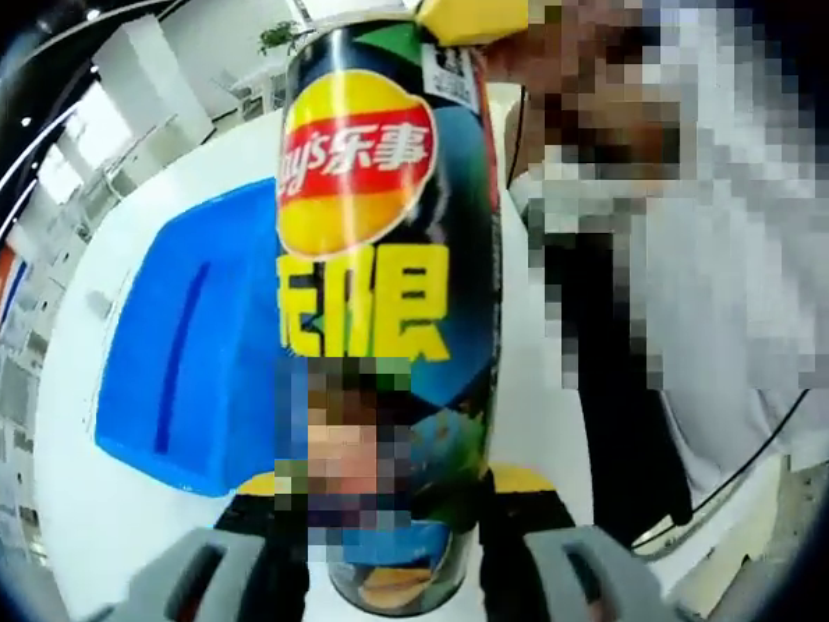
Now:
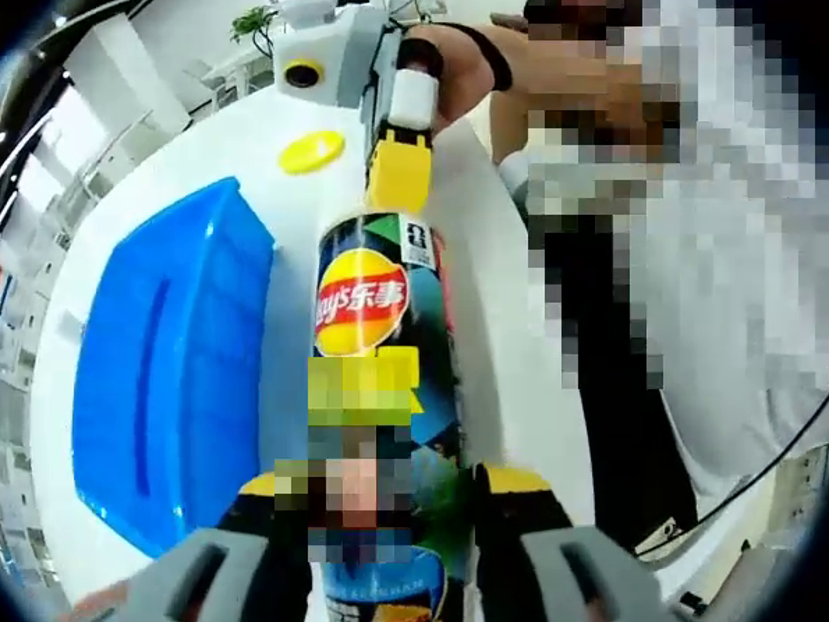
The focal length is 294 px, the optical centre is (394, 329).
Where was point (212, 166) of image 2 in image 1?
[248, 170]
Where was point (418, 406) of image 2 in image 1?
[441, 348]
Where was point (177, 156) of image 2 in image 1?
[210, 159]
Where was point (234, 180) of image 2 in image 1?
hidden
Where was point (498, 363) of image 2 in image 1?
[504, 344]
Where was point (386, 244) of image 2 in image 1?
moved
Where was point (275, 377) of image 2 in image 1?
hidden
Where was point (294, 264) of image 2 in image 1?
hidden
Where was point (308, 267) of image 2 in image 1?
hidden
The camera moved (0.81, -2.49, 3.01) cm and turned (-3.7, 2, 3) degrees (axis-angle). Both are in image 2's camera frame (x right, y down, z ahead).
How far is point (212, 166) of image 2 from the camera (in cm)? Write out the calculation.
Same point in image 1: (248, 170)
Lens distortion: too large to triangulate
Estimated depth ≈ 31.7 cm
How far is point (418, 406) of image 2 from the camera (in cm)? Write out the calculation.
Same point in image 1: (441, 348)
Lens distortion: small
Without the rotation = (441, 348) rotated by (3.7, -2, -3) degrees = (431, 327)
Disparity in y = 327 - 406 = -79 px
Pixels from centre = 327 - 329 = -2 px
Depth = (focal length × move down - pixels from centre × move ahead) / disparity = (294 × (-2.49) - (-2) × 3.01) / (-79) = (-732.06 - (-6.02)) / (-79) = -726.04 / (-79) = 9.2 cm
